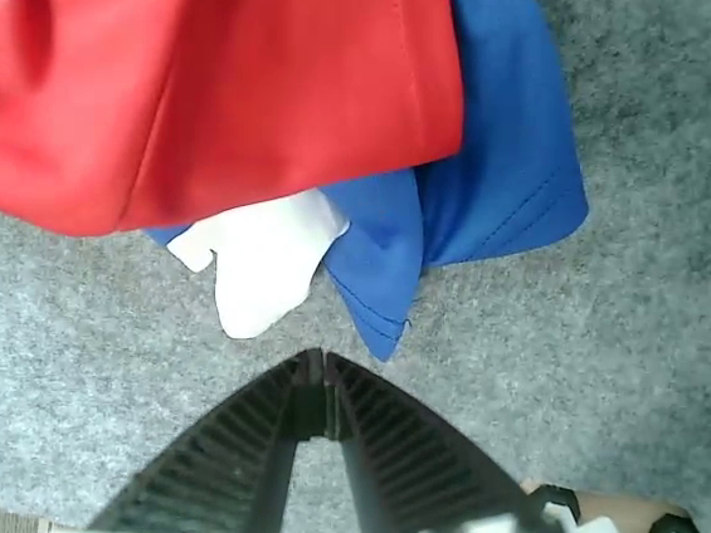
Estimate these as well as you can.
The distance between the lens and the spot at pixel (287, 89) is 0.138 metres.
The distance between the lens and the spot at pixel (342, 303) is 0.233 metres.
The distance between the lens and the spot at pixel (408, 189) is 0.168 metres.
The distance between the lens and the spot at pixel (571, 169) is 0.170 metres.
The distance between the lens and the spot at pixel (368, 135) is 0.151 metres.
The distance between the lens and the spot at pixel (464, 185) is 0.185 metres.
